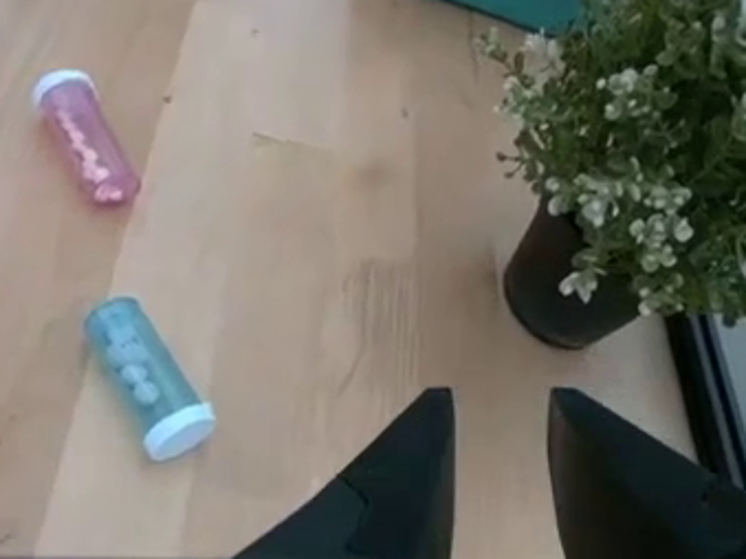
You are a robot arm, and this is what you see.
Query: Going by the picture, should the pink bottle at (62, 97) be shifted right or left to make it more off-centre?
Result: left
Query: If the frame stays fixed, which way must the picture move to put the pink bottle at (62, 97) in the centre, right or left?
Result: right
